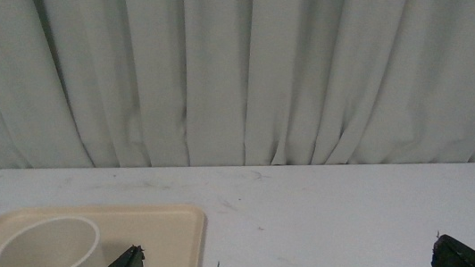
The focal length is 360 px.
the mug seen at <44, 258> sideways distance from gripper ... 23.5 centimetres left
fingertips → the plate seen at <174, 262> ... 37.8 centimetres
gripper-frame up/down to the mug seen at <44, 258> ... 21.7 centimetres down
